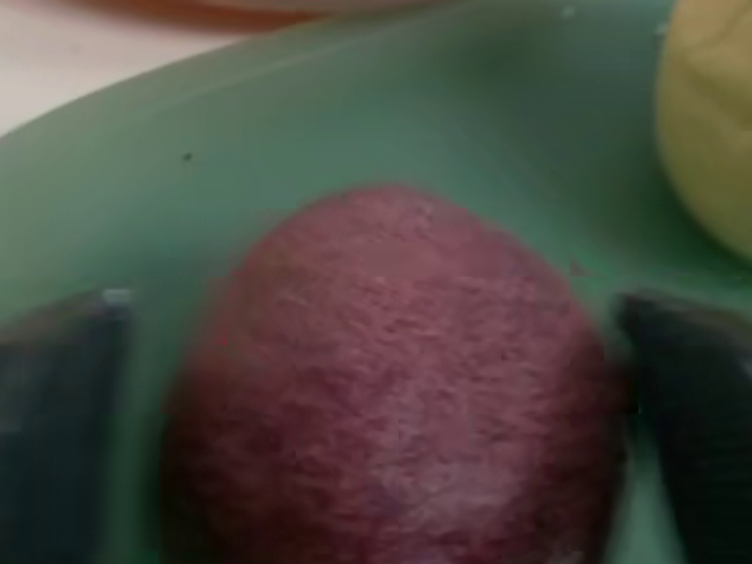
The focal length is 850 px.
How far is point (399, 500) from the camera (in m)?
0.077
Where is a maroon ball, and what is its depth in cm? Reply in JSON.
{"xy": [395, 447], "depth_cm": 7.9}
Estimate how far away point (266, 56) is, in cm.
17.5
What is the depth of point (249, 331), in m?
0.088
